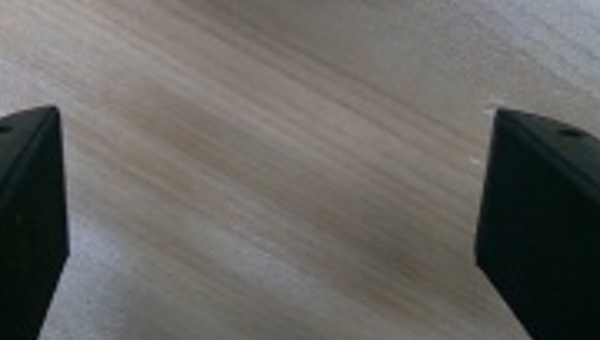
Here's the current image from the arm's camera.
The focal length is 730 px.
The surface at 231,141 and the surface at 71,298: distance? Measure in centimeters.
It's about 3.9cm.
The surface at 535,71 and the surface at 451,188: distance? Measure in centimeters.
It's about 2.3cm.
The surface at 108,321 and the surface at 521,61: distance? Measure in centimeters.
It's about 8.2cm.
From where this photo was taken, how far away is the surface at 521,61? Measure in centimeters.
Approximately 12.2cm.
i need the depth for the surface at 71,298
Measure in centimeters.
About 12.3cm.
